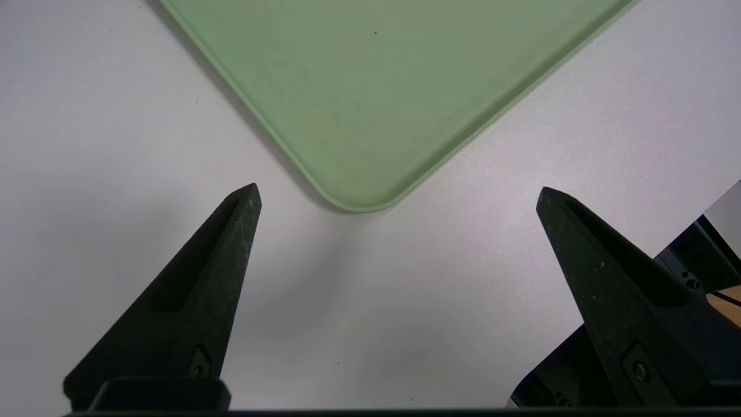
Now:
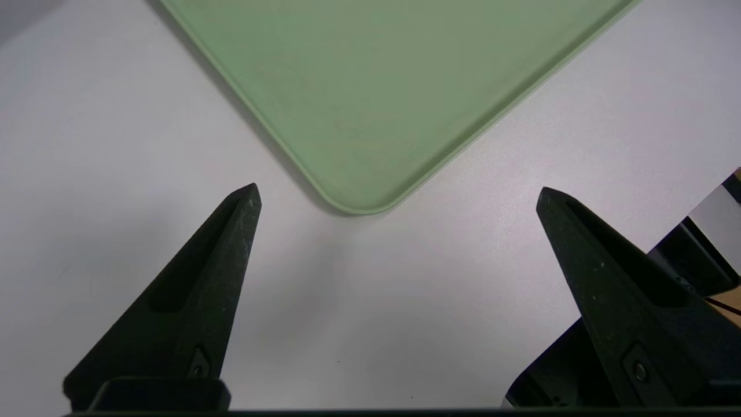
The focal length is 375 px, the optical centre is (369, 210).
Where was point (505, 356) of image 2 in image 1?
[510, 357]
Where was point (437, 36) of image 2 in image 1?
[443, 21]
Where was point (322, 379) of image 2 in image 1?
[321, 381]
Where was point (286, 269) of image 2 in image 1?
[284, 268]
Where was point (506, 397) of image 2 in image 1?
[511, 398]
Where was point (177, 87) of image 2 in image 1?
[167, 76]
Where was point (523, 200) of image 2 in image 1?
[531, 196]
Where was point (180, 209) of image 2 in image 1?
[173, 206]
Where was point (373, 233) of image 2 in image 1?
[375, 230]
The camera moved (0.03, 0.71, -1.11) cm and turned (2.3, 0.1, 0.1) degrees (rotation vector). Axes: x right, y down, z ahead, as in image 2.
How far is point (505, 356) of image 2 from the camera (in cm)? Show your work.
Match in image 1: (510, 357)
Lens distortion: small
With the camera's turn undone = (510, 357) rotated by (-2.3, -0.1, -0.1) degrees = (512, 374)
Disparity in y = 374 − 356 = 18 px
Pixels from centre = 374 − 210 = 164 px
Depth = (focal length × move down − pixels from centre × move ahead) / disparity = (375 × 0.71 − 164 × (-1.11)) / 18 = (266.25 − (-182.04)) / 18 = 448.29 / 18 = 24.9 cm
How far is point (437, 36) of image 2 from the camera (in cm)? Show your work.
Match in image 1: (443, 21)
Lens distortion: small
With the camera's turn undone = (443, 21) rotated by (-2.3, -0.1, -0.1) degrees = (441, 39)
Disparity in x = 441 − 437 = 4 px, too small to triangulate
Estimated depth ≈ 25.3 cm
